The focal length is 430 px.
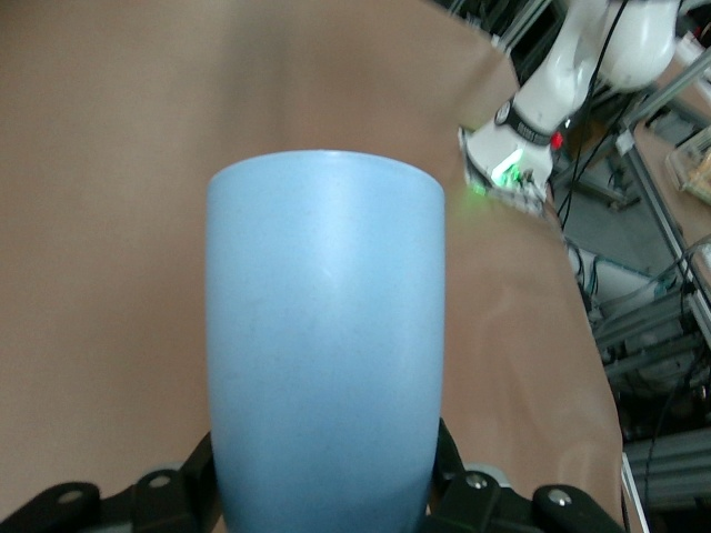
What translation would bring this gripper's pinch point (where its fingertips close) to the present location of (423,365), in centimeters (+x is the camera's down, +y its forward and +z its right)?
(-3.7, -5.1, 2.7)

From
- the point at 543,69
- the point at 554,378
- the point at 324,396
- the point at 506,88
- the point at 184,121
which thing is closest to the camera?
the point at 324,396

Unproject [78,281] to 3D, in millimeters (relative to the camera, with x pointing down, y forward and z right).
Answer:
(11, 476, -313)

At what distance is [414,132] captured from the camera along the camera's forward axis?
94.7 centimetres

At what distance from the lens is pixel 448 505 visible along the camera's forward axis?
3.93 inches

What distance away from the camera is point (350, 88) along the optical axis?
0.925 metres

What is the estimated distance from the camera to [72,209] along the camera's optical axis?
1.689ft

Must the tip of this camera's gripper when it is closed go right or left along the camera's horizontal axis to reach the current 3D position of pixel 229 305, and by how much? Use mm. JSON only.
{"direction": "left", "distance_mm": 22}

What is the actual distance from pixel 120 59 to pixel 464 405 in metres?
0.750

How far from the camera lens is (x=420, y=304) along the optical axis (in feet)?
0.366

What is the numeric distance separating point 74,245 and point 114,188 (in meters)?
0.099

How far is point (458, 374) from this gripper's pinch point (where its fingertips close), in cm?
51.8

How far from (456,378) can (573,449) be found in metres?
0.231

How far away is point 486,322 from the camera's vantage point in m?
0.737

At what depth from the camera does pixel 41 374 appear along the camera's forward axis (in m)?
0.417

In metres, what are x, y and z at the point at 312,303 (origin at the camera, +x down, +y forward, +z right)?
(0.007, 0.100, -0.011)

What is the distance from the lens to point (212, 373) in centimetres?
11.4

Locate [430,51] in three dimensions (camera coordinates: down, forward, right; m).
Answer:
(-0.621, 1.209, 0.202)

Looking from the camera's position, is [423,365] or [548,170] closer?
[423,365]

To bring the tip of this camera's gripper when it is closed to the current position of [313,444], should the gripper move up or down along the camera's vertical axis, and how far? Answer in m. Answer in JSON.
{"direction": "up", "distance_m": 0.021}

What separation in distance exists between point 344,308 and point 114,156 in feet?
1.976

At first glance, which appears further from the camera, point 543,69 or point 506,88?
point 506,88

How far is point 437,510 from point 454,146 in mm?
986

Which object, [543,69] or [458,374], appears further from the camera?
[543,69]

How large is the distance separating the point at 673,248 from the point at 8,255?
1.869 metres

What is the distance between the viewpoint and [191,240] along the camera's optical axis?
22.30 inches

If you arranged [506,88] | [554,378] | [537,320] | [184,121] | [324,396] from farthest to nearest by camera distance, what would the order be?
[506,88]
[537,320]
[554,378]
[184,121]
[324,396]
